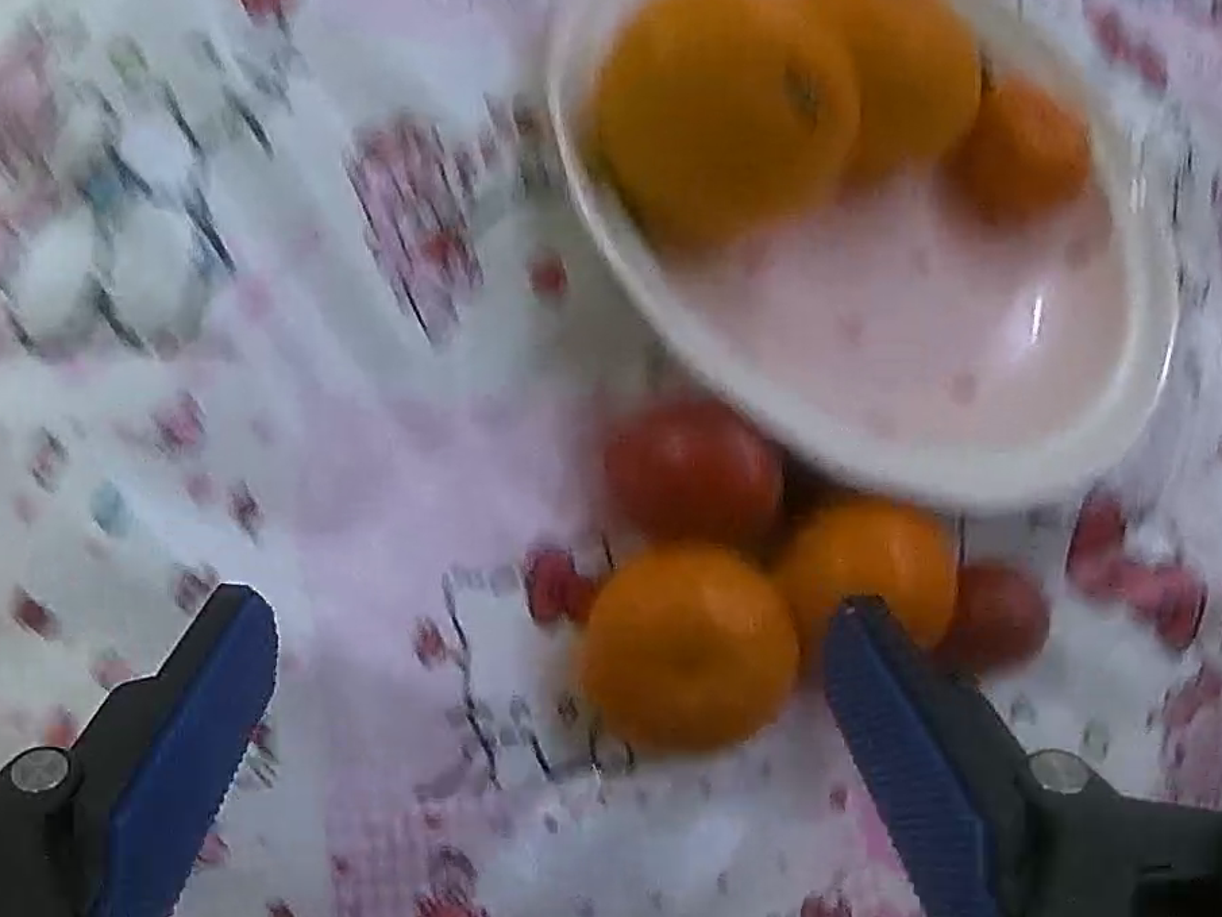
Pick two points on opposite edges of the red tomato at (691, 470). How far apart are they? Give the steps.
Actual span ≈ 3.9 cm
Edges: (600, 464), (788, 477)
Span in pixels = √((788 − 600)² + (477 − 464)²) = 188 px
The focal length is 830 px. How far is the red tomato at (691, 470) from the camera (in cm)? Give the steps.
Depth = focal length × actual span ÷ span in pixels = 830 × 3.9 ÷ 188 = 17.2 cm
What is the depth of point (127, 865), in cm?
6.1
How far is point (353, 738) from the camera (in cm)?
14.8
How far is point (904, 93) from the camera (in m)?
0.192
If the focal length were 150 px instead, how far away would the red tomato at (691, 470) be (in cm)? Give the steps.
Depth = focal length × actual span ÷ span in pixels = 150 × 3.9 ÷ 188 = 3.1 cm
